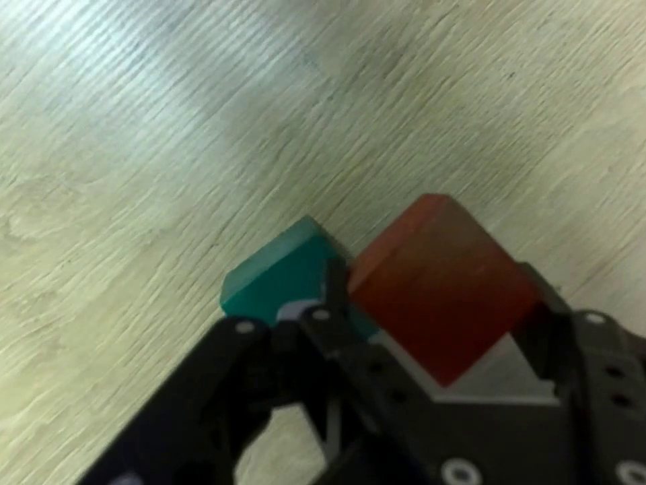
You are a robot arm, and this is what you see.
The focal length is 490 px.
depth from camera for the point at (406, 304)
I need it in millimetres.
About 143 millimetres from the camera.
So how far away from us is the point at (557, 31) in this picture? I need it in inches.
The point at (557, 31) sits about 9.7 inches away.
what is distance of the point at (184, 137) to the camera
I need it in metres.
I'd say 0.227 metres.
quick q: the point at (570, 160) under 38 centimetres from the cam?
yes
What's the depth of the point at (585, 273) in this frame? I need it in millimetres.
About 268 millimetres from the camera.
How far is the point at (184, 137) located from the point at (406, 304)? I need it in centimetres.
It comes to 13.8 centimetres.
